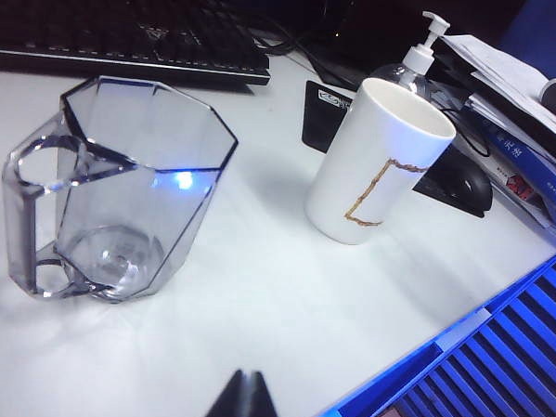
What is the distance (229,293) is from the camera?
0.28 metres

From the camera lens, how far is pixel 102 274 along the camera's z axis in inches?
8.67

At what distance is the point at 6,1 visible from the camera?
1.175ft

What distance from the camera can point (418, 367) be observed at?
81.1 cm

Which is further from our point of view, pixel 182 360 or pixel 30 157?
pixel 30 157

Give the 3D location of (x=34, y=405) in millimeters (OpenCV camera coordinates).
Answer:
(-106, 86, 187)

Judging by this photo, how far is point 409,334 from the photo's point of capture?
314mm

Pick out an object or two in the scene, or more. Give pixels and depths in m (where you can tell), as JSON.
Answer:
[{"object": "white ceramic cup", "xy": [378, 161], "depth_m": 0.310}, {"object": "transparent plastic cup", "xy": [124, 190]}]

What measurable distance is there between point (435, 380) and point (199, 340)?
0.95 metres

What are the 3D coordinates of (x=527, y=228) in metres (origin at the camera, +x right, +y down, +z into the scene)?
(0.330, 0.027, 0.551)

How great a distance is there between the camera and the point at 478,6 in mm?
709

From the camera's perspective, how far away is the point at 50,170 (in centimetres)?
29.3

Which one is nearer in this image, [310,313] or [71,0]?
[310,313]

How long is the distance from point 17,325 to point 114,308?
0.04 meters

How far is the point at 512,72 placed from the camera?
0.67 m

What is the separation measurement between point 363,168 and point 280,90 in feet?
0.94

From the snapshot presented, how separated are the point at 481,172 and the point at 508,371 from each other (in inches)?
23.06

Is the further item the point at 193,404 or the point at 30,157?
the point at 30,157
